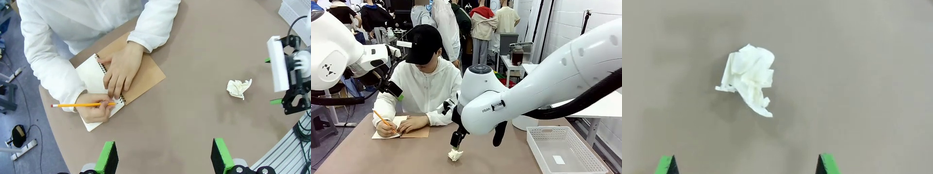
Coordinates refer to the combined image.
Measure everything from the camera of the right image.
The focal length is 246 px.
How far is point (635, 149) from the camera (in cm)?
24.5
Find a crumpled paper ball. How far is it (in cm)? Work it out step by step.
Location: (748, 80)
Edge pixels: (744, 100), (766, 50)
Size in the image = sqrt((766 - 744)^2 + (100 - 50)^2) = 55 px
Real size: about 5.5 cm
Distance = focal length * real size / size in the image = 246 * 5.5 / 55 = 24.6 cm
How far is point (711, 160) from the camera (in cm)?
25.9
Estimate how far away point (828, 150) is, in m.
0.280
